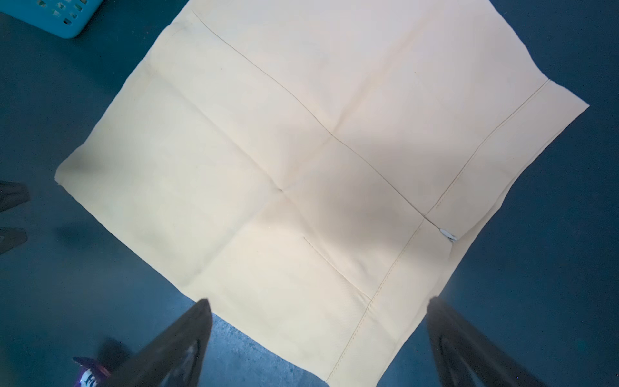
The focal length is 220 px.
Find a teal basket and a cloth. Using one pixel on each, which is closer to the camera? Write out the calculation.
Teal basket: at (61, 16), depth ≈ 26.6 cm
Cloth: at (306, 133), depth ≈ 23.0 cm
Depths: 23.0 < 26.6
Closer: cloth
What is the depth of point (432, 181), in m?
0.213
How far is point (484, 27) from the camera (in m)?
0.230
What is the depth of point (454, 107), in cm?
22.1
